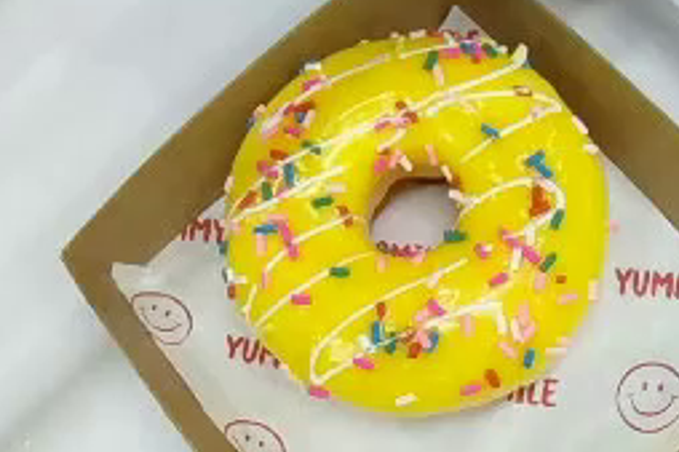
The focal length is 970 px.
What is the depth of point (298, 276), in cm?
21.7
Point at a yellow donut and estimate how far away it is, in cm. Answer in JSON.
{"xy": [434, 332], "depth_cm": 21.1}
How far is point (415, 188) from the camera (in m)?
0.244
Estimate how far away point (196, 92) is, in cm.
26.5
